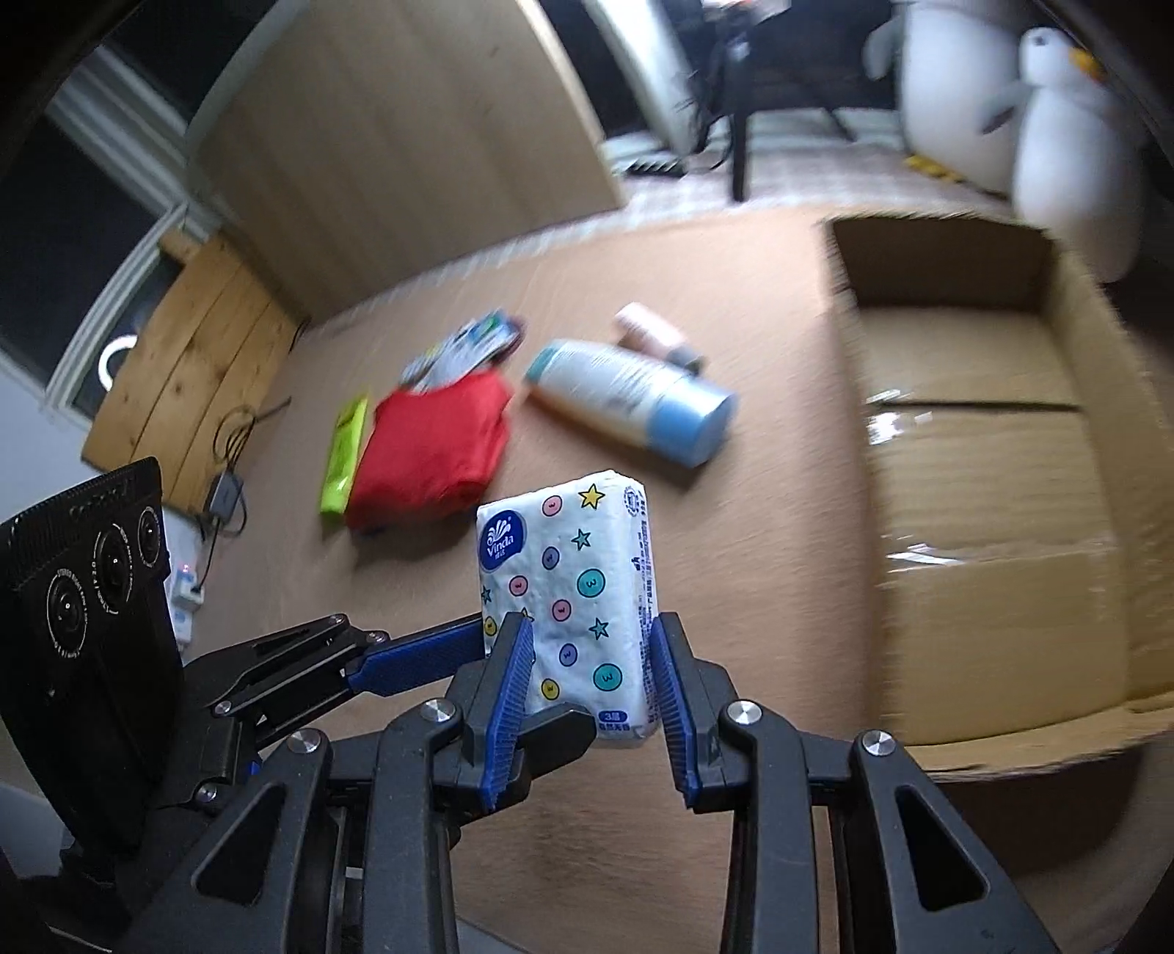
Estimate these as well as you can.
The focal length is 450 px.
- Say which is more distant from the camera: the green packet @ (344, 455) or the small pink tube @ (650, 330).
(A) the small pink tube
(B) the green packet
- B
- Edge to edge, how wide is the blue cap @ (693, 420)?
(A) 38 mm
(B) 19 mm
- A
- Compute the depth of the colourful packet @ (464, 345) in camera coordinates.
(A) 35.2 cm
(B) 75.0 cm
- A
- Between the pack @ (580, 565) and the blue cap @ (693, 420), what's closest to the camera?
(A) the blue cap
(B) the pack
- B
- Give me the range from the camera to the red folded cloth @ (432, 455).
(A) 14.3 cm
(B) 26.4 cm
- B
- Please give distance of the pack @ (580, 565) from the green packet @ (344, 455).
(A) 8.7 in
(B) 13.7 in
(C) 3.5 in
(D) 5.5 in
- B
